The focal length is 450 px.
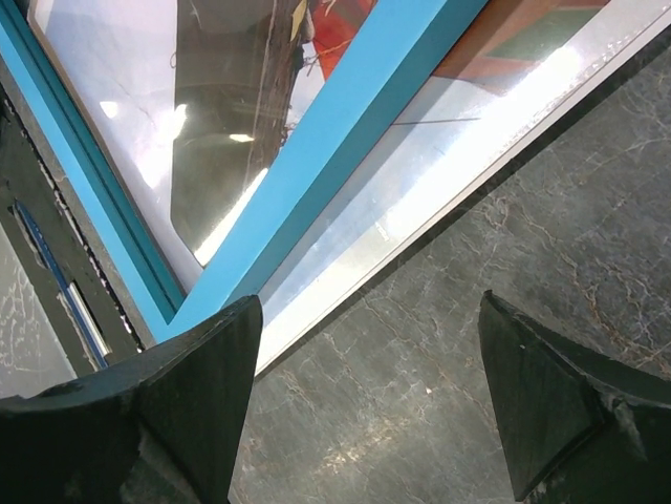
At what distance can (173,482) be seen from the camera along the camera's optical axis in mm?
87

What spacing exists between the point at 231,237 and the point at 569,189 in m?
0.142

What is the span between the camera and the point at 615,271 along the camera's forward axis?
135mm

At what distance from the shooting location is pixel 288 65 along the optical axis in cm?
19.8

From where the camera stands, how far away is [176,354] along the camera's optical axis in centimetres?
9.7

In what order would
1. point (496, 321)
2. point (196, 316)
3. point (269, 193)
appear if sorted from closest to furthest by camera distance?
point (496, 321)
point (269, 193)
point (196, 316)

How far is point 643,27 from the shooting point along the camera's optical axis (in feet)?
0.379

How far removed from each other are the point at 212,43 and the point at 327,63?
7.4cm

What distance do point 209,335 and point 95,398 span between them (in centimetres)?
3.7

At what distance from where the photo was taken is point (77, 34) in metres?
0.304

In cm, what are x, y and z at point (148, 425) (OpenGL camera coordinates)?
(-3.1, -2.9, -7.8)

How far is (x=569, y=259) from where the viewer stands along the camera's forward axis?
14.3 cm

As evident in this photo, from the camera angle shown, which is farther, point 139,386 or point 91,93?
point 91,93

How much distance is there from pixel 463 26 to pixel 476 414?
0.142m

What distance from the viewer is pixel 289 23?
0.193m

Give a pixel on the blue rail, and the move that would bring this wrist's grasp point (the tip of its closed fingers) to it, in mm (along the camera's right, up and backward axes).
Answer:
(351, 138), offset (-5, 58, -14)

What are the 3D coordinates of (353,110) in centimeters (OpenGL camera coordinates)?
(0.7, 4.8, -15.4)

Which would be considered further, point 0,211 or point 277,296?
point 0,211
